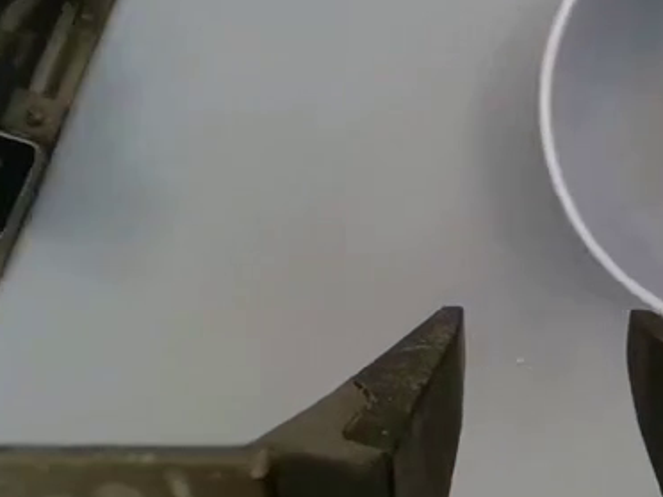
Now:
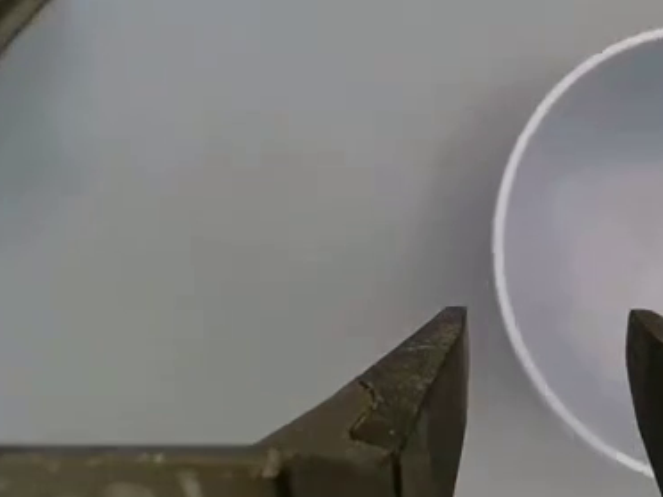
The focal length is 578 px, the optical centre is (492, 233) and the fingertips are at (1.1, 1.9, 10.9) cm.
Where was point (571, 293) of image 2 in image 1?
[637, 203]
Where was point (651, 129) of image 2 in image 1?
out of view
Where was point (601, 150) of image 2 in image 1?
[632, 49]
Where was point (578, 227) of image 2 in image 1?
[627, 136]
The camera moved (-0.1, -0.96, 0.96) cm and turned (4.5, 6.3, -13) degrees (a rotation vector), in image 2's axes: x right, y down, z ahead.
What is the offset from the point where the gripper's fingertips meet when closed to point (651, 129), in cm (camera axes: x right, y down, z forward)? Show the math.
In image 1: out of view, so can't triangulate
Depth by eye ≈ 23.9 cm
Right of the camera = (x - centre x) · depth / focal length = (651 - 492) · 23.9 / 578 = 6.6 cm
Down from the camera = (y - centre y) · depth / focal length = (129 - 233) · 23.9 / 578 = -4.3 cm
From the fingertips = (right, down, depth) - fingertips = (6.6, -4.3, 23.9) - (1.1, 1.9, 10.9) = (5.5, -6.2, 13.0) cm
Is that point where the fingertips would close? no
